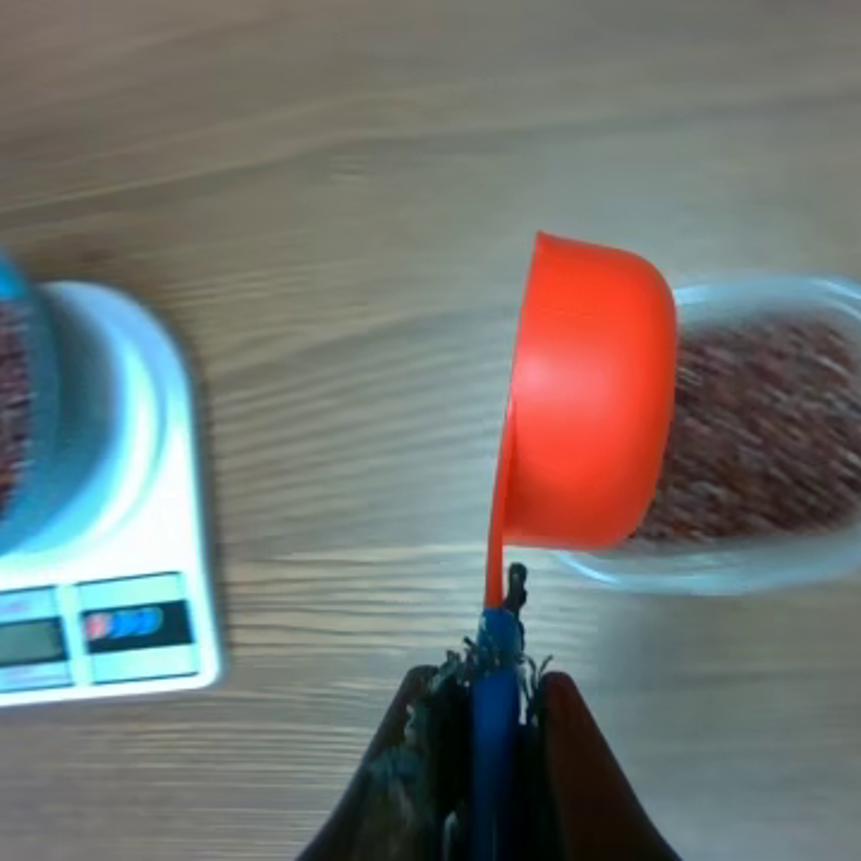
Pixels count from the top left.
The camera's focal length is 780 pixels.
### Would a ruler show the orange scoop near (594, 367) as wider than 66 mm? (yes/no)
No

